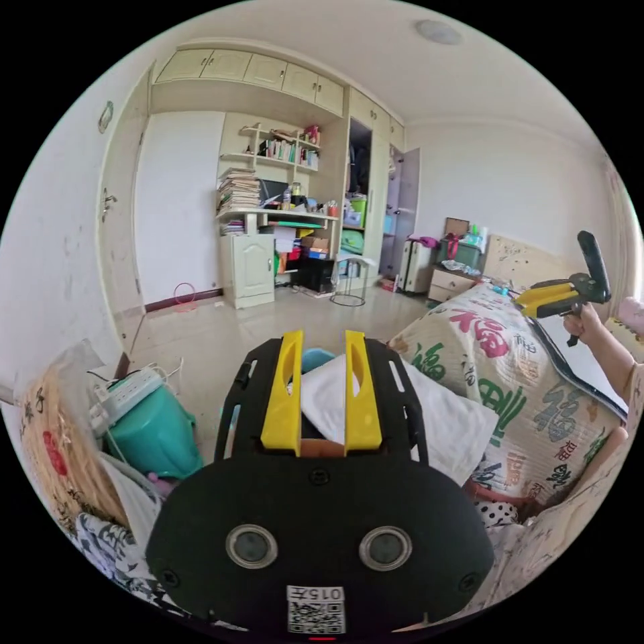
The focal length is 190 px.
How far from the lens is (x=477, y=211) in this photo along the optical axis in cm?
230.3
